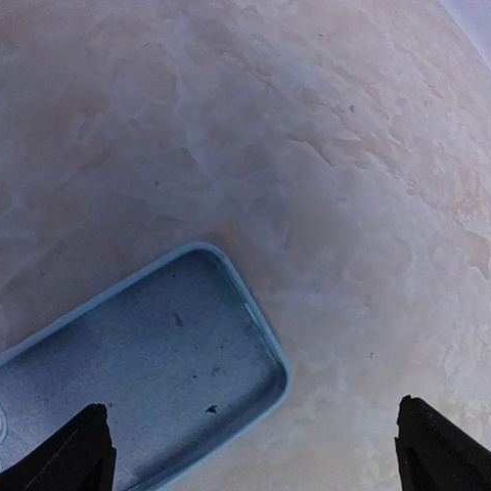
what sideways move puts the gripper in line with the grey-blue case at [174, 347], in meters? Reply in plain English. Measured left/right from the fingertips, the grey-blue case at [174, 347] sits 0.03 metres to the left.
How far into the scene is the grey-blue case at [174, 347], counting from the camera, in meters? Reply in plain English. The camera's distance to the grey-blue case at [174, 347] comes out to 0.13 metres.
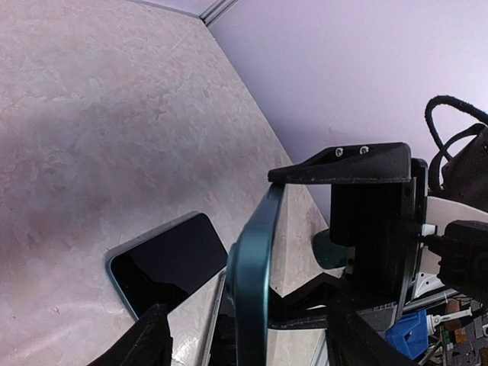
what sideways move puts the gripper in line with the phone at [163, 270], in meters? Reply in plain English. Measured left/right from the fingertips, the phone at [163, 270] sits 0.08 metres to the left.
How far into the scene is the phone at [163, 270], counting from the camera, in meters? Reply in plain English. The camera's distance to the phone at [163, 270] comes out to 0.24 metres.
